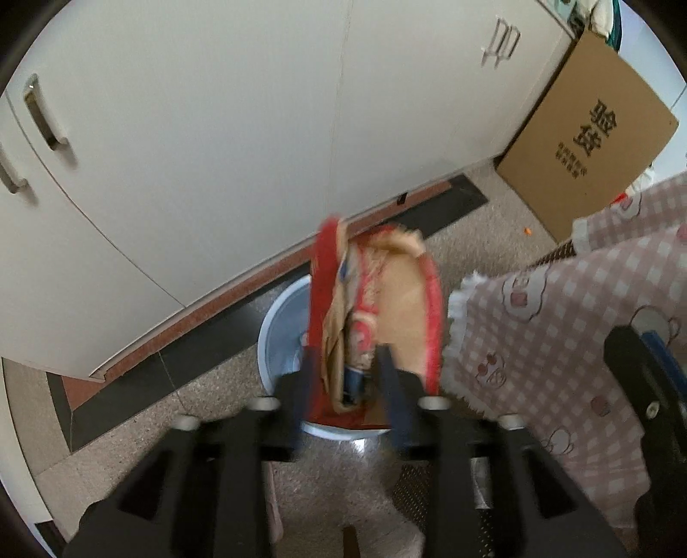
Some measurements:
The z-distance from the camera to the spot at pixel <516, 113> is 63.1 cm.
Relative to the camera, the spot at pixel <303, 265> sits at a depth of 69.9 cm.
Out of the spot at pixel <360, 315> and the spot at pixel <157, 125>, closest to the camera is the spot at pixel <360, 315>.
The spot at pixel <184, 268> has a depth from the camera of 42.8 cm.
